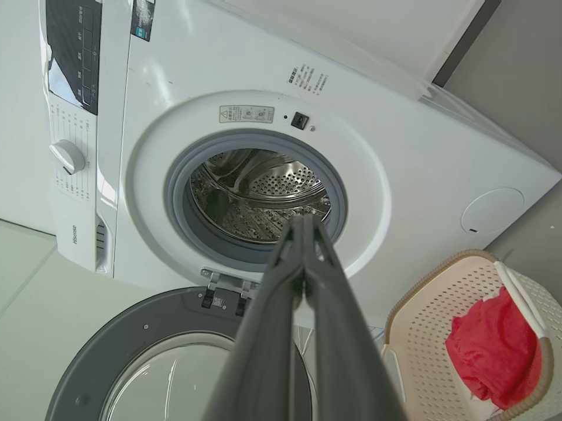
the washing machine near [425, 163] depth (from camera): 0.447 m
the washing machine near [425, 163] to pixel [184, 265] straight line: 0.535 m
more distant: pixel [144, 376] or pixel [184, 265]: pixel [184, 265]
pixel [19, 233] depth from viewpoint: 1.330 m
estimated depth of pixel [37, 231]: 1.364 m
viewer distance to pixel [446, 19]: 0.784 m
